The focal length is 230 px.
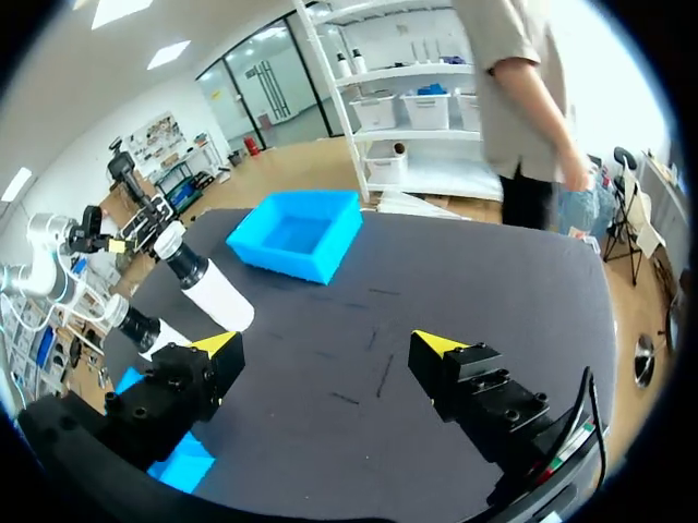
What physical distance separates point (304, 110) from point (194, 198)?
245.0cm

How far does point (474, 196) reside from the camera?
1.321m

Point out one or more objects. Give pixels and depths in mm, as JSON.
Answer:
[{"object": "bottles", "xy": [214, 294], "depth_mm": 289}]

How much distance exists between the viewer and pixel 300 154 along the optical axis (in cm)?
326.4

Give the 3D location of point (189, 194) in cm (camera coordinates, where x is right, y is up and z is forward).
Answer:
(-266.8, 109.8, 349.7)

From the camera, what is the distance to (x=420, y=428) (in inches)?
7.33

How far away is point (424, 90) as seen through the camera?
1.094 m

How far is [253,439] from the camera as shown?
0.704ft

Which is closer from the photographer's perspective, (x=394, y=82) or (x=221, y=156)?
(x=394, y=82)

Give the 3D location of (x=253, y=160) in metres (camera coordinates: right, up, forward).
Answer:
(-1.551, 1.779, 3.920)

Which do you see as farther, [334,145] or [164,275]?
[334,145]

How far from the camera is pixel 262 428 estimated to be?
226 mm

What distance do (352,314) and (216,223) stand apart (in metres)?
0.582

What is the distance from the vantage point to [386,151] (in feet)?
5.277

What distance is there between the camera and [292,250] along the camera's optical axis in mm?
458

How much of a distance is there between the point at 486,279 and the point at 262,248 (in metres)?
0.366

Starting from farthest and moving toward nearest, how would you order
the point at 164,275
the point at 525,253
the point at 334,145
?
the point at 334,145 → the point at 164,275 → the point at 525,253

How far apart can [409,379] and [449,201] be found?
1.549 metres
